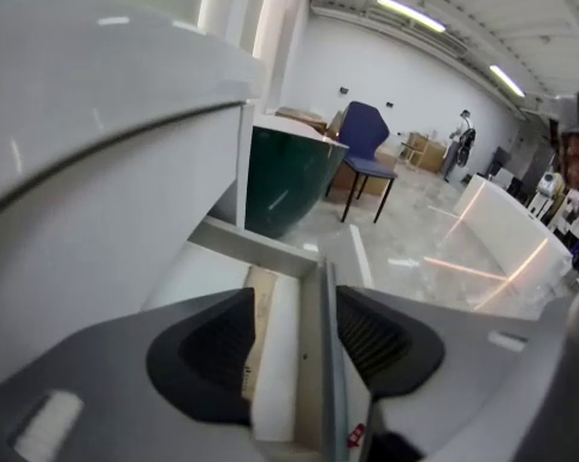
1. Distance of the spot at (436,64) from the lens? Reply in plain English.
215.6 centimetres from the camera.
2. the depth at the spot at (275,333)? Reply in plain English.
Estimated at 23.1 centimetres.
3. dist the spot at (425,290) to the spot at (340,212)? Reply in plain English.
approx 80.0 centimetres
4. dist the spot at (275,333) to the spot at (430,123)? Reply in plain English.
Just about 497.8 centimetres.
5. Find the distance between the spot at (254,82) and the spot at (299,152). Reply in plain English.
27.4 centimetres or so.
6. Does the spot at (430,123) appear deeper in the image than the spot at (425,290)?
Yes.
